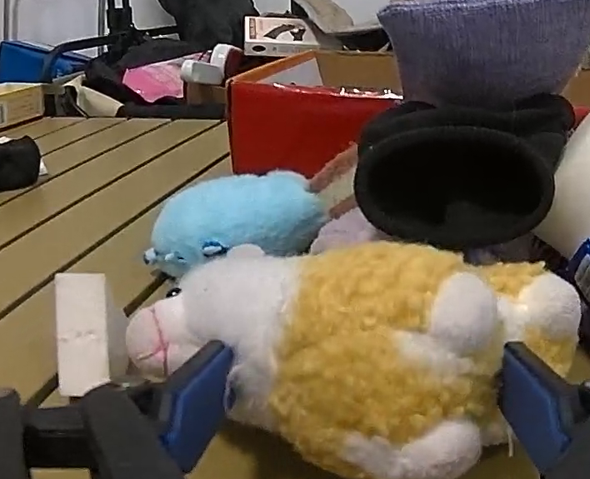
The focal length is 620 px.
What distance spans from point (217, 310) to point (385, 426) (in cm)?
5.0

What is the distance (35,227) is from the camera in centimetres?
37.9

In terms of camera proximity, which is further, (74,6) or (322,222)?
(74,6)

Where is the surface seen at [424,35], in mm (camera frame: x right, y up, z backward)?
(52, 84, -242)

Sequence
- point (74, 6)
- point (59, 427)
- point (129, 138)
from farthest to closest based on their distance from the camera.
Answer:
point (74, 6) → point (129, 138) → point (59, 427)

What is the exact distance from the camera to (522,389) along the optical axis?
10.9cm

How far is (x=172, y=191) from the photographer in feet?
1.44

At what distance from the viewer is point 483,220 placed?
0.665 feet

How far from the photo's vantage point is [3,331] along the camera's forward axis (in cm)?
25.8

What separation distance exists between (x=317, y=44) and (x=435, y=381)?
740 millimetres

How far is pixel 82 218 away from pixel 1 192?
0.11 metres

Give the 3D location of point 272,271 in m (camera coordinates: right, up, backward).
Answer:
(-0.005, -0.008, -0.147)

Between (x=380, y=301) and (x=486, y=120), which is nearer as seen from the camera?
(x=380, y=301)

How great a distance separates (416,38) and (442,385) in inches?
6.64

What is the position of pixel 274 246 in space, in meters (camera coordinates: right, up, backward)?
(-0.009, -0.003, -0.284)

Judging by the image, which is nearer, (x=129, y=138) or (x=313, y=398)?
(x=313, y=398)

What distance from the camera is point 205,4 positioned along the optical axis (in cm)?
104.8

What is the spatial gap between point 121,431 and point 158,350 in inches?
3.27

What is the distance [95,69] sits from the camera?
0.81m

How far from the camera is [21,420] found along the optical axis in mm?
86

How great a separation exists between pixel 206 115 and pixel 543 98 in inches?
19.21

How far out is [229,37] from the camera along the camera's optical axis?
40.58 inches

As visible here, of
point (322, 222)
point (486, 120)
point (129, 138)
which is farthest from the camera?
point (129, 138)
